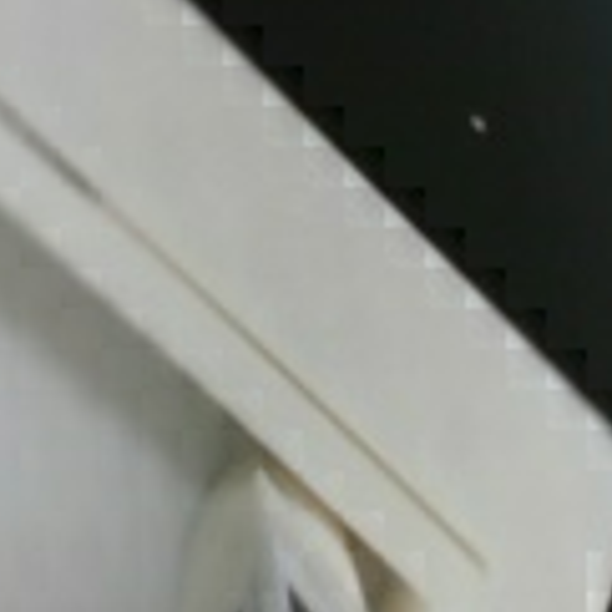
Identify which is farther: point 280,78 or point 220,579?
point 280,78

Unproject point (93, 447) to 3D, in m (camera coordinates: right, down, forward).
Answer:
(-0.039, 0.015, 0.149)

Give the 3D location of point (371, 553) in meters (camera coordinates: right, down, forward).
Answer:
(0.011, 0.023, 0.132)

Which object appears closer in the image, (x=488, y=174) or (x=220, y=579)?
(x=220, y=579)

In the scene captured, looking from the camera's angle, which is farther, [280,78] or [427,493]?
[280,78]

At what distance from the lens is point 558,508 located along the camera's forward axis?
127mm

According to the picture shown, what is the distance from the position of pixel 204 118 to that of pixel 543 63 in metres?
0.069

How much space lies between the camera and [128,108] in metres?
0.119

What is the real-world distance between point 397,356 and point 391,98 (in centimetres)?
3.8

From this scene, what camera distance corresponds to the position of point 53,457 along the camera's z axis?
14.8 cm

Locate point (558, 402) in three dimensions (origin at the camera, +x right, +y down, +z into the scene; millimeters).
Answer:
(40, 9, 126)

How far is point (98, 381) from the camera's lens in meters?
0.148

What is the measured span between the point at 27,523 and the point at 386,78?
0.081 metres

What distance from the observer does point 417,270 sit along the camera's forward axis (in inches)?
4.83

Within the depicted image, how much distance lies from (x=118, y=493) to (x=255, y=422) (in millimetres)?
39

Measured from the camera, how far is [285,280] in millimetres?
122

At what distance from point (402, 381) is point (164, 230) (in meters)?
0.038

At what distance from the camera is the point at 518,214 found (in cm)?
15.3

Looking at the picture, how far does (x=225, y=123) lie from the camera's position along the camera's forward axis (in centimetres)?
12.0

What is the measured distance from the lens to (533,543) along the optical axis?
127mm

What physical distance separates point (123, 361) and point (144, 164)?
0.115 feet
